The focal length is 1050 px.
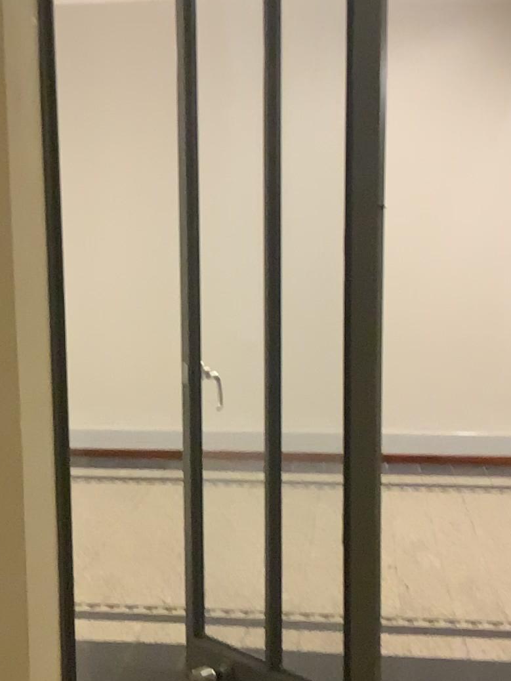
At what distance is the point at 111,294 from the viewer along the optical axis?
2889mm

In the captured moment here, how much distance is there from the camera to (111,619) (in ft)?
13.1

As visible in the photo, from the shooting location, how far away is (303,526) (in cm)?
414

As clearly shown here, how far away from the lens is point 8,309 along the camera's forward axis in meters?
2.56

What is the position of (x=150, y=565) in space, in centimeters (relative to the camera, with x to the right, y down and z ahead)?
(-43, 92, 422)

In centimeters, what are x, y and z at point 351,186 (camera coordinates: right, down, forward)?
(24, -39, 266)

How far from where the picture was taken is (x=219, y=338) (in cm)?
349

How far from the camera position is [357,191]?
105 inches

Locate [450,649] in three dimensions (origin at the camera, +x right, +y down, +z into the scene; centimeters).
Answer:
(70, 110, 375)

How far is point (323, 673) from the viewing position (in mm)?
3386

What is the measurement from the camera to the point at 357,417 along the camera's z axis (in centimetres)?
278

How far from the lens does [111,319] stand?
2.90m
